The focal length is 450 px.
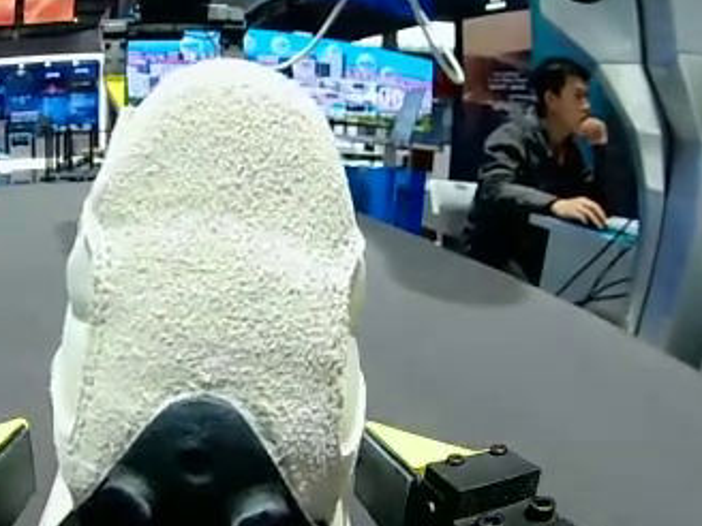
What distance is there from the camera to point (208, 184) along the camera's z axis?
2.56 inches

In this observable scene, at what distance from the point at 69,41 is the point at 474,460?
602.8cm

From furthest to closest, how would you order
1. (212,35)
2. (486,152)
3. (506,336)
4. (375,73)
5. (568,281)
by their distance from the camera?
(375,73) > (486,152) > (568,281) > (212,35) > (506,336)

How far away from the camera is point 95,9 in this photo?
431.0 cm

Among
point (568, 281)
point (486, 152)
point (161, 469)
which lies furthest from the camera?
point (486, 152)

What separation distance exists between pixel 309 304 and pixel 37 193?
80.0 cm

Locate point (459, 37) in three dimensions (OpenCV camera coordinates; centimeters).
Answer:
(144.6, -261.0, 484.8)

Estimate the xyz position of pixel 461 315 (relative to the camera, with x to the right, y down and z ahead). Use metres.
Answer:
(0.084, 0.038, 0.333)

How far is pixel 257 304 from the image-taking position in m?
0.065

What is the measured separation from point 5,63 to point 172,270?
19.611 feet

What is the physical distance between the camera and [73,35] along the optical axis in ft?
14.045

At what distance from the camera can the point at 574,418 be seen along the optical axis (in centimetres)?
20.9

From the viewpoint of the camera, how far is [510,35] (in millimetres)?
4400

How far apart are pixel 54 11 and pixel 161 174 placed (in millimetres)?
5993

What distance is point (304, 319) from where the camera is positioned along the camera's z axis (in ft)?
0.219

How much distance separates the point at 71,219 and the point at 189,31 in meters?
0.293

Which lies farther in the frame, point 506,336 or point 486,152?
point 486,152

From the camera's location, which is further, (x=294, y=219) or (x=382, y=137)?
(x=382, y=137)

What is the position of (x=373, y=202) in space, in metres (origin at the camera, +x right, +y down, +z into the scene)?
(0.148, -0.377, 2.837)

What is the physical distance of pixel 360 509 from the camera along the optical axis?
0.138 m

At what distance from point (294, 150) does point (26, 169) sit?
18.972 ft

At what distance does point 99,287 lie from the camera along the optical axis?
6.1cm

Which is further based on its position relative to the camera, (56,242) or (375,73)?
(375,73)
